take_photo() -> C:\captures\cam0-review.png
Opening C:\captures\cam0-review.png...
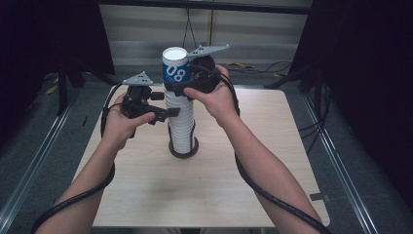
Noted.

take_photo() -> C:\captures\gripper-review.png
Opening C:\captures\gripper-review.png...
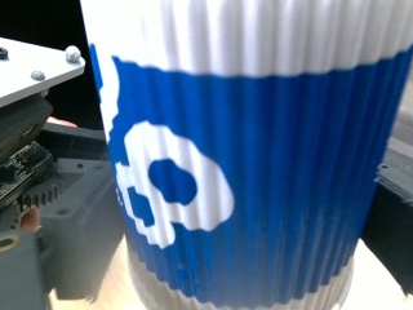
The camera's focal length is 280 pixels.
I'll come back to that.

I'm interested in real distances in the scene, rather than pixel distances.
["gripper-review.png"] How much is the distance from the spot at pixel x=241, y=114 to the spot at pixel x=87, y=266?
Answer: 0.050 metres.
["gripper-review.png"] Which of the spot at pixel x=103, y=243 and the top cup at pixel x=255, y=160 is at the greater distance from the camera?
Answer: The spot at pixel x=103, y=243.
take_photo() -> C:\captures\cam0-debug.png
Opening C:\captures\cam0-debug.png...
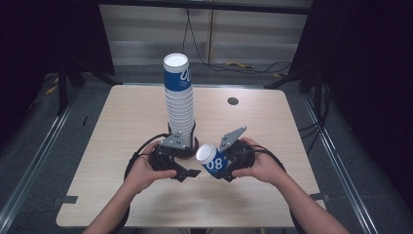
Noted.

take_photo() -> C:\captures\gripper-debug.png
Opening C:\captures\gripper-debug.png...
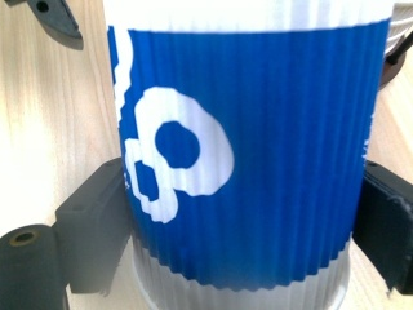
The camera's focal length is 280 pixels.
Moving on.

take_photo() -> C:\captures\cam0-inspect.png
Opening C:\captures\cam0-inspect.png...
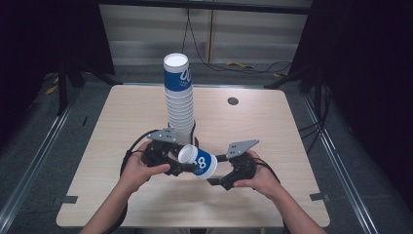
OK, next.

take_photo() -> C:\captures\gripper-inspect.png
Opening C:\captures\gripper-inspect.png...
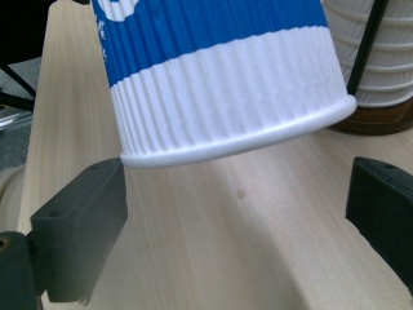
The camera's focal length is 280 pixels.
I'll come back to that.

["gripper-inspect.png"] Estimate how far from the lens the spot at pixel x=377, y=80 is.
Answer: 0.173 metres.
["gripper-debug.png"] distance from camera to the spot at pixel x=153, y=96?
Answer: 0.051 metres.
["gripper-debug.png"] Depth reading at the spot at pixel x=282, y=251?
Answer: 0.060 metres.
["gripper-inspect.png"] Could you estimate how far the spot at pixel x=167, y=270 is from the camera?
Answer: 0.159 metres.
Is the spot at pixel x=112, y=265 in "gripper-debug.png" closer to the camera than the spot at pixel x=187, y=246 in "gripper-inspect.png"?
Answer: Yes.
